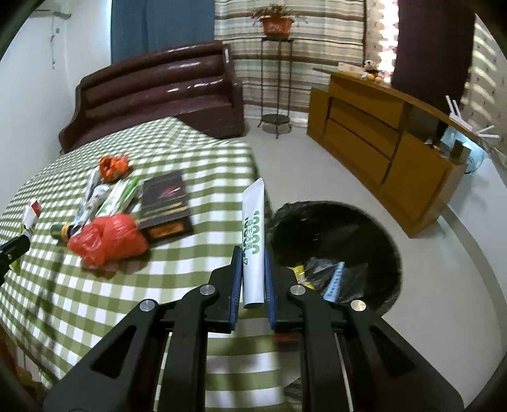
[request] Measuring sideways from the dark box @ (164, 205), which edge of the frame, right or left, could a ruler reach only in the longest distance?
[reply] right
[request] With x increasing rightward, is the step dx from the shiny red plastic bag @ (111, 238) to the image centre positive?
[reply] yes
